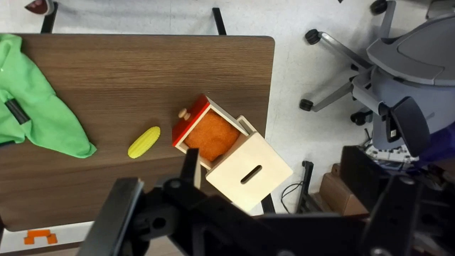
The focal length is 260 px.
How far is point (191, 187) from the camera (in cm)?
11.2
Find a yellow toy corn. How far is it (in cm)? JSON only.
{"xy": [146, 140], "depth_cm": 58.1}
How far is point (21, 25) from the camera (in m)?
1.146
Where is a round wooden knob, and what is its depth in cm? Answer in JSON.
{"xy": [183, 115], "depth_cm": 54.5}
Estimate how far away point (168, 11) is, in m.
1.247
